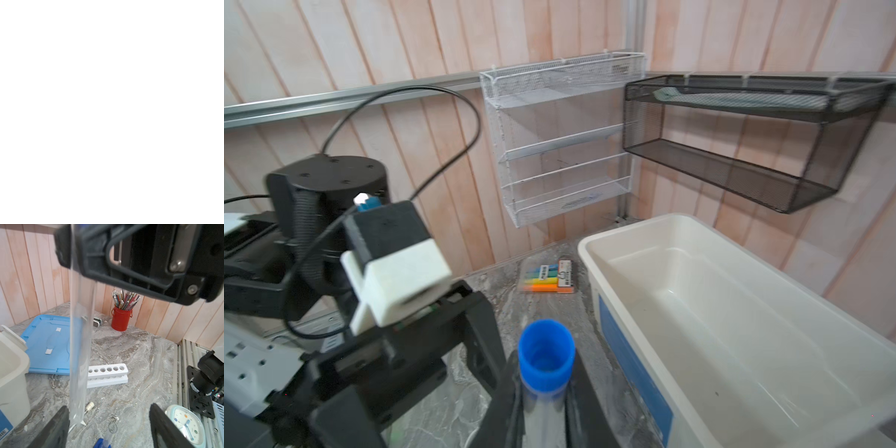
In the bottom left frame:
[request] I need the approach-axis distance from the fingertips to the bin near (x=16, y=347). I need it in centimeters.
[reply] 15.5cm
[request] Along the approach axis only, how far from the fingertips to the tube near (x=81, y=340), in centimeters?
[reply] 1.4cm
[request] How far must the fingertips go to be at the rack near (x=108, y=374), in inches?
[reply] 12.0in
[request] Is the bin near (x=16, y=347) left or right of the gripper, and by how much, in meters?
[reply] 0.179m to the left
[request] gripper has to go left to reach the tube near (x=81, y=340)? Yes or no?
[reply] yes
